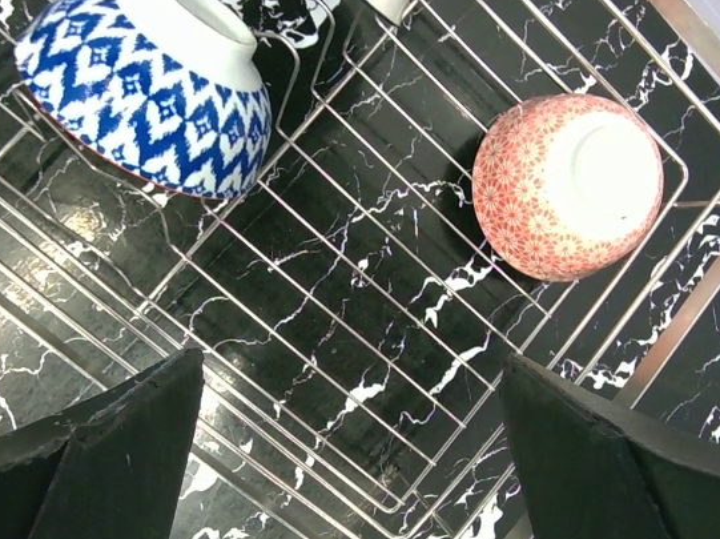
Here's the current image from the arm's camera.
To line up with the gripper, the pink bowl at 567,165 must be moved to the left in this image.
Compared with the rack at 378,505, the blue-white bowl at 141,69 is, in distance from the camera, closer.
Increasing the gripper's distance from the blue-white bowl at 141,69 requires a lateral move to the right.
